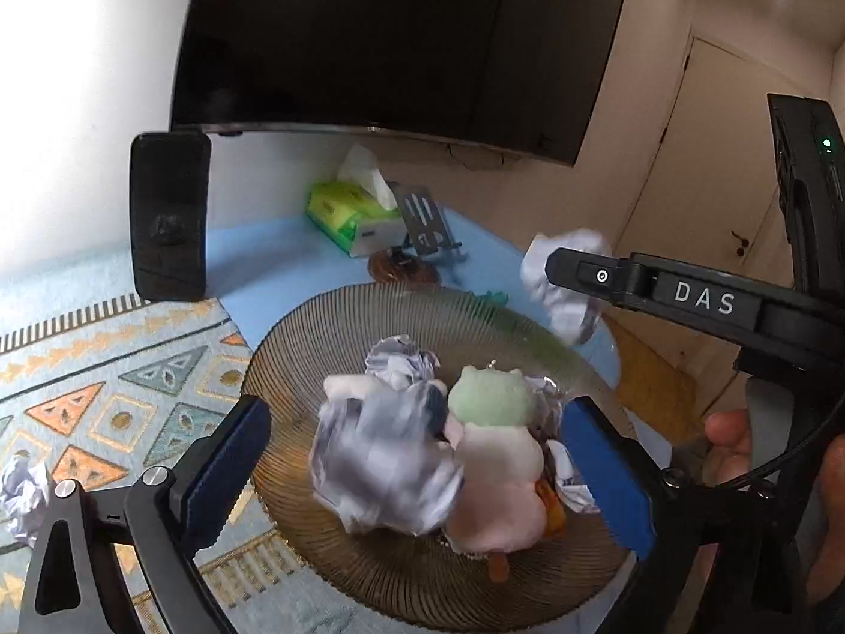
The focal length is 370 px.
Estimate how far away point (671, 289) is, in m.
0.09
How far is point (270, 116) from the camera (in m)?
0.30
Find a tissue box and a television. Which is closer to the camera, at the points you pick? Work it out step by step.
Tissue box: pixel (342, 209), depth ≈ 45.7 cm
Television: pixel (439, 17), depth ≈ 35.4 cm
Compare the depths: 35.4 < 45.7
Closer to the camera: television
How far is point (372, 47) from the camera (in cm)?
32.9
